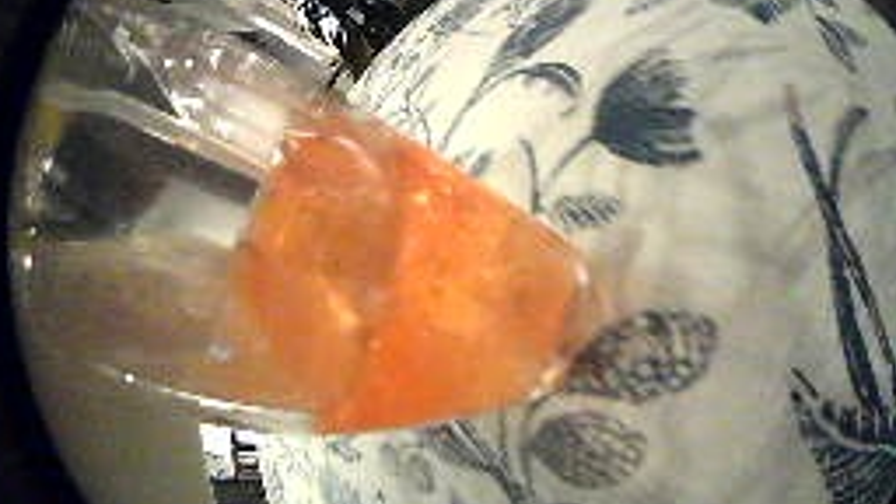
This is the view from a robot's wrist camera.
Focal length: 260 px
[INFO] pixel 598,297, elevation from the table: 0.0 cm
